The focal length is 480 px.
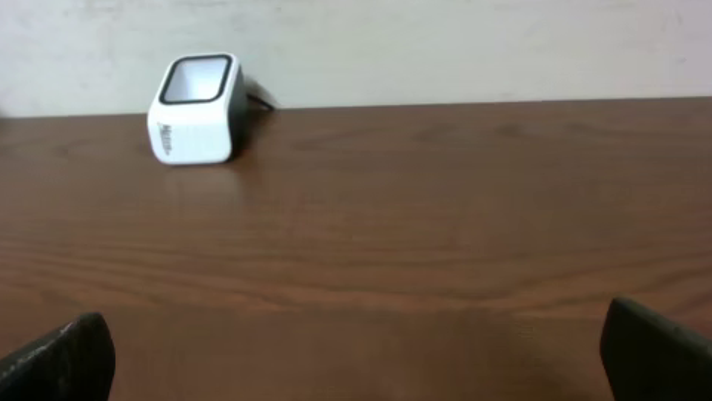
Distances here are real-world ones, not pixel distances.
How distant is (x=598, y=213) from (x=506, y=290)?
124 mm

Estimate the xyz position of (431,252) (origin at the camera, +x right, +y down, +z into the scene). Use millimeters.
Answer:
(58, 39, 371)

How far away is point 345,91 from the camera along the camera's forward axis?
61.1 centimetres

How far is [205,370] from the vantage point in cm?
29.6

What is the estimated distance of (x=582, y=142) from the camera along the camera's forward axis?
490mm

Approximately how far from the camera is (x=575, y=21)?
1.762ft

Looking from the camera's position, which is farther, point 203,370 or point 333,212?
point 333,212

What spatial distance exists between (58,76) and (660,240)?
0.720 m

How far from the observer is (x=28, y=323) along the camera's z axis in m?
0.339

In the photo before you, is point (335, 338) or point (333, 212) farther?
point (333, 212)

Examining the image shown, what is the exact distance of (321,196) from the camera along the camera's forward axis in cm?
44.6

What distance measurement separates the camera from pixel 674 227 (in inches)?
14.62

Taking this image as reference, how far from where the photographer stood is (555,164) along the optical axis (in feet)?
1.504

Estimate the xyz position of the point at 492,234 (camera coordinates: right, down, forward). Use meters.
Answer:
(0.107, 0.026, 0.382)

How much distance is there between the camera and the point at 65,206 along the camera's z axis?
46.6 cm

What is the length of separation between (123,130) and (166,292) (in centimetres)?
33.8

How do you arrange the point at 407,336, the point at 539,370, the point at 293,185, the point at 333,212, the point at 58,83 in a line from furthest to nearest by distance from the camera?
the point at 58,83 → the point at 293,185 → the point at 333,212 → the point at 407,336 → the point at 539,370

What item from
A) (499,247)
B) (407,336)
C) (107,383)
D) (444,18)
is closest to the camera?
(107,383)

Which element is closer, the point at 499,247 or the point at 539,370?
the point at 539,370

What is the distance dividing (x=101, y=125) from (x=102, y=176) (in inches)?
6.38

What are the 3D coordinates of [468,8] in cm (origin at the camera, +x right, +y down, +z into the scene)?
(12.9, -22.0, 53.9)

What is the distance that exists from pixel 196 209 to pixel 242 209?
1.76 inches

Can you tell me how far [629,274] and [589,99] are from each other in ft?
1.039
